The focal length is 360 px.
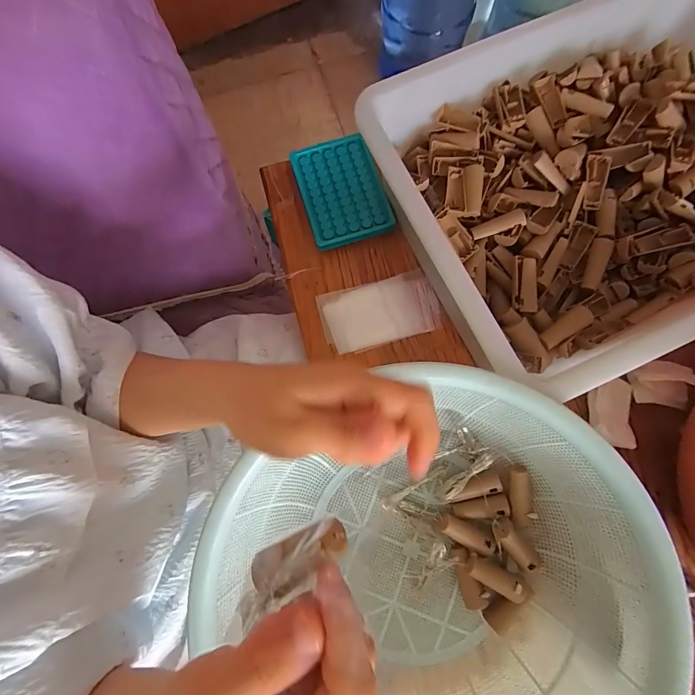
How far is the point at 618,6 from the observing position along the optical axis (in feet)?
1.111

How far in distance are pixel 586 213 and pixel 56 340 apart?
0.462 meters

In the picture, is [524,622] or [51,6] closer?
[51,6]

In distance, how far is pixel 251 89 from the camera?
1108 millimetres

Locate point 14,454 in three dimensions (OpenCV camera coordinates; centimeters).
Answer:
(-18.7, 6.0, 20.5)

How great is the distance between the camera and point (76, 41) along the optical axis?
248mm

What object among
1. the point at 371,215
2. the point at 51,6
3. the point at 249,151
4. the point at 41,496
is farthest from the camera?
the point at 249,151

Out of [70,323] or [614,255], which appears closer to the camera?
[70,323]

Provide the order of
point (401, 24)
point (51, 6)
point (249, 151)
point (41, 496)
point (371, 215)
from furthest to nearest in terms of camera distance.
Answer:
point (249, 151) > point (401, 24) > point (371, 215) > point (51, 6) > point (41, 496)

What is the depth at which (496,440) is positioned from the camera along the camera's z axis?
33.9cm

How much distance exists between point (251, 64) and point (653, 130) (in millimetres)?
1195

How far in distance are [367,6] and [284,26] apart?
0.882ft

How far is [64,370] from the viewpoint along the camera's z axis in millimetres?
251

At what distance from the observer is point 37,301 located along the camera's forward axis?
23.5cm

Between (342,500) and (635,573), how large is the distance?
9.27 inches

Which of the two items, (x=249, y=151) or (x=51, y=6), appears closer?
(x=51, y=6)

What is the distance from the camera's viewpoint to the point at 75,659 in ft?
0.696

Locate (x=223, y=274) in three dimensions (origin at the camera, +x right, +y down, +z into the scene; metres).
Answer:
(-0.179, -0.106, 0.529)

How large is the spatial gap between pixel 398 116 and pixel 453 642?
0.505m

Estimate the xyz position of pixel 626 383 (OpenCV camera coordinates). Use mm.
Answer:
(282, 37, 368)

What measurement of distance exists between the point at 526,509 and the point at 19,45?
0.520m

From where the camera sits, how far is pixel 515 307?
335 millimetres

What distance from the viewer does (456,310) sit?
418 mm
